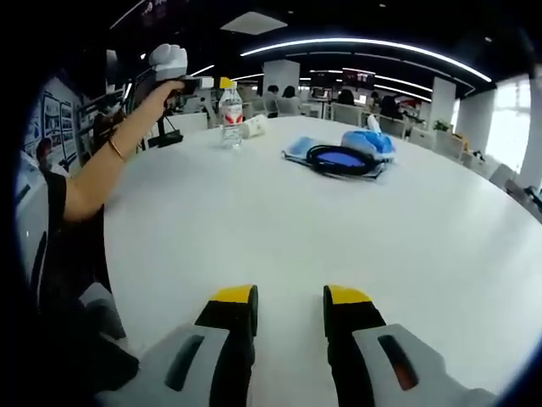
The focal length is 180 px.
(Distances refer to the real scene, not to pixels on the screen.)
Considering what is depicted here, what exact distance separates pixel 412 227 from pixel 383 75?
561.1 cm

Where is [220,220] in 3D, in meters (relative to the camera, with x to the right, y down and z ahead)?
(-0.077, 0.016, 0.203)

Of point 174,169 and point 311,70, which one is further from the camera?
point 311,70

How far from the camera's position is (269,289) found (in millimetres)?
134

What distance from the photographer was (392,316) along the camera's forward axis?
0.107 metres

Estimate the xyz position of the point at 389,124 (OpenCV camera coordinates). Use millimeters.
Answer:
(1536, -1231, 2159)

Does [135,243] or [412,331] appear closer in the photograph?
[412,331]

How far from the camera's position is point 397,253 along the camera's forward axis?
0.543 feet

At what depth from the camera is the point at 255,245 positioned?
174 mm

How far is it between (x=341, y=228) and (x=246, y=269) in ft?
0.374

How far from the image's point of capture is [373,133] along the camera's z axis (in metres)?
0.374

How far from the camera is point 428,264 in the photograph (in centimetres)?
14.7

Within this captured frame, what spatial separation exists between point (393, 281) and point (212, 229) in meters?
0.196

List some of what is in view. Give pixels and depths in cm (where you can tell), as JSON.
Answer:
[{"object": "water bottle", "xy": [230, 106]}, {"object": "black coiled cable", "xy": [340, 157]}, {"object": "small white roll", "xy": [253, 125], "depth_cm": 51.3}]

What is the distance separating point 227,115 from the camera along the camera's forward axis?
394 millimetres

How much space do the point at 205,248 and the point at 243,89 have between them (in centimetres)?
591.7

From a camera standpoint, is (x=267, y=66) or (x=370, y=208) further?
(x=267, y=66)

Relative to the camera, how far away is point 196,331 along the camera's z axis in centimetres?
5.6
